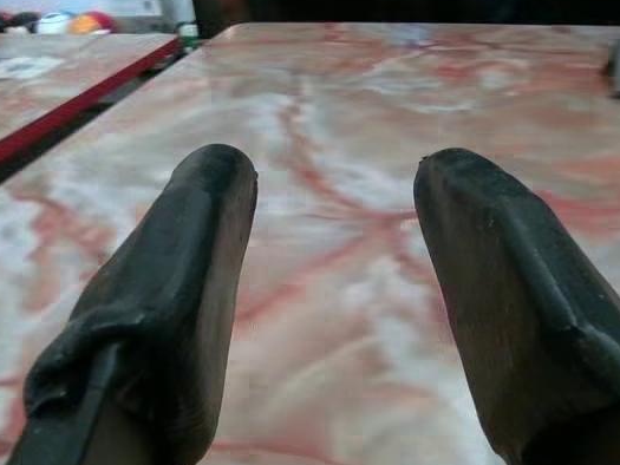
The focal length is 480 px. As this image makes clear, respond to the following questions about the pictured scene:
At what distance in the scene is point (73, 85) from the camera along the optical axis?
0.591 m

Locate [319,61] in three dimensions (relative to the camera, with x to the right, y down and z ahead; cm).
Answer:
(1.1, -20.8, 57.2)

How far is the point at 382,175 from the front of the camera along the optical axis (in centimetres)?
34.2

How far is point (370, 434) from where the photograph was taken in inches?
7.23

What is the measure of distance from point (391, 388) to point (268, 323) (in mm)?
67

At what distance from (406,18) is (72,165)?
2.654 feet

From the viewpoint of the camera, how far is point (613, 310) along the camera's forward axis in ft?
0.195

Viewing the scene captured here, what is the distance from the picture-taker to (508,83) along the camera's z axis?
1.579ft

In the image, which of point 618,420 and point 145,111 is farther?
point 145,111

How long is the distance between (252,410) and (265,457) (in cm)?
2.1

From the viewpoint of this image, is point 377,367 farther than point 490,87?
No

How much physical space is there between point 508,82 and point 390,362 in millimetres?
389

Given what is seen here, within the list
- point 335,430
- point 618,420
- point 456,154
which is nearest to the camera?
point 618,420

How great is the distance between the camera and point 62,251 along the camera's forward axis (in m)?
0.291

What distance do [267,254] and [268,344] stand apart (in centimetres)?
6.7

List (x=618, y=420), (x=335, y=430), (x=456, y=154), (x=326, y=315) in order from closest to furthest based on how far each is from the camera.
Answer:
(x=618, y=420) → (x=456, y=154) → (x=335, y=430) → (x=326, y=315)

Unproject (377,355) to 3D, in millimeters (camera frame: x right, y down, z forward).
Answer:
(30, 56, 214)

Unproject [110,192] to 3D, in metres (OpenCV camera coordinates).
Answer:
(-0.144, -0.029, 0.344)

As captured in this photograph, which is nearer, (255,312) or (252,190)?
(252,190)

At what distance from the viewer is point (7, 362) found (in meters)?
0.225

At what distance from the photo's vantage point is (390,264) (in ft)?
0.860

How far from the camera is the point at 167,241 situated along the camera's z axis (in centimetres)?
6.3

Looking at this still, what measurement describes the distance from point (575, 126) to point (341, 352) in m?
0.309
